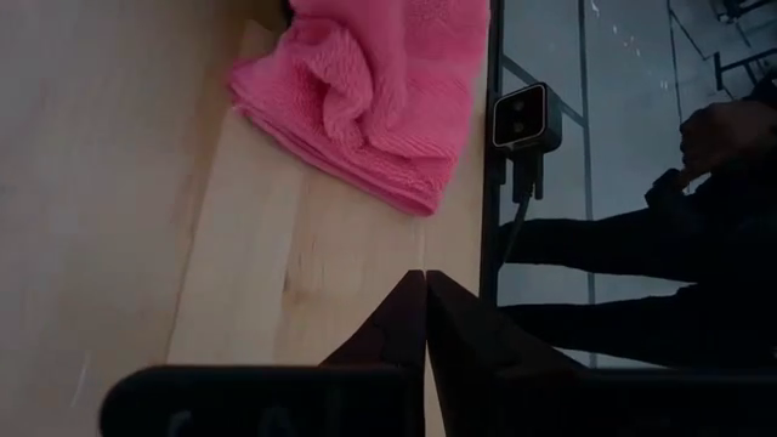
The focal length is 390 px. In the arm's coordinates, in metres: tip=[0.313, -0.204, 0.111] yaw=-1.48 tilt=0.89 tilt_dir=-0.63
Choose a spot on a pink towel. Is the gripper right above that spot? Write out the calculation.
Pink towel: pixel (355, 40)
Spot straight below the gripper: (273, 309)
Offset right in the image ≈ 0.006 m
Offset up in the image ≈ 0.121 m
Image right, in the arm's axes = (cos(yaw), sin(yaw)) = (cos(-1.48), sin(-1.48)) = (0.091, -0.996)
Image up, in the arm's axes = (-sin(yaw), cos(yaw)) = (0.996, 0.091)
Move = offset right * image right + offset up * image up = 0.006 * (0.091, -0.996) + 0.121 * (0.996, 0.091) = (0.121, 0.005) m
Goal = tip + move = (0.313, -0.204) + (0.121, 0.005) = (0.434, -0.199) m
Length of the move = sqrt(0.121^2 + 0.005^2) = 0.121 m
Lined up (within 0.02 m)? 0.121 >= 0.02, so no
